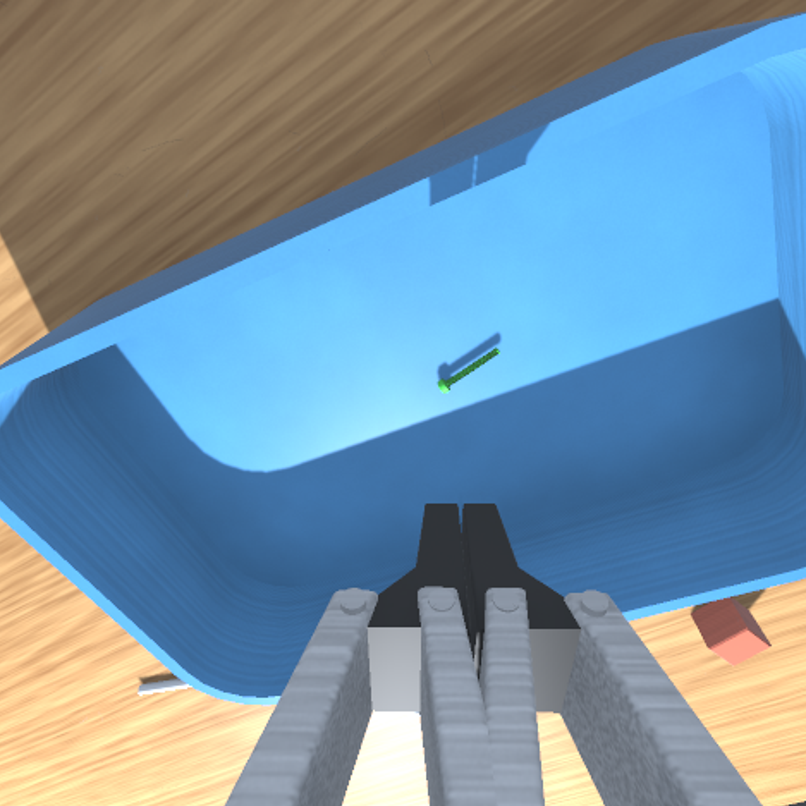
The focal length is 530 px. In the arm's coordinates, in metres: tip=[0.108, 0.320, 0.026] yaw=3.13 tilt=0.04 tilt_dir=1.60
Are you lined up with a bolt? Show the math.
Bolt: at (464, 372)
Spot straight below the gripper: (442, 360)
Offset right in the image ~ 0.008 m
Offset up in the image ~ -0.003 m
Image right, in the arm's axes = (cos(yaw), sin(yaw)) = (cos(3.13), sin(3.13)) = (-1.000, 0.012)
Image up, in the arm's axes = (-sin(yaw), cos(yaw)) = (-0.012, -1.000)
Move = offset right * image right + offset up * image up = 0.008 * (-1.000, 0.012) + (-0.003) * (-0.012, -1.000) = (-0.008, 0.003) m
Goal = tip + move = (0.108, 0.320) + (-0.008, 0.003) = (0.100, 0.323) m
Distance to move = sqrt((-0.008)**2 + 0.003**2) = 0.009 m
Lined up (within 0.02 m)? 0.009 < 0.02, so yes
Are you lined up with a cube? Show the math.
Cube: at (729, 629)
Spot straight below the gripper: (442, 360)
Offset right in the image ~ 0.149 m
Offset up in the image ~ -0.141 m
Image right, in the arm's axes = (cos(yaw), sin(yaw)) = (cos(3.13), sin(3.13)) = (-1.000, 0.012)
Image up, in the arm's axes = (-sin(yaw), cos(yaw)) = (-0.012, -1.000)
Move = offset right * image right + offset up * image up = 0.149 * (-1.000, 0.012) + (-0.141) * (-0.012, -1.000) = (-0.147, 0.143) m
Goal = tip + move = (0.108, 0.320) + (-0.147, 0.143) = (-0.039, 0.463) m
Distance to move = sqrt((-0.147)**2 + 0.143**2) = 0.205 m
Lined up (within 0.02 m)? 0.205 >= 0.02, so no
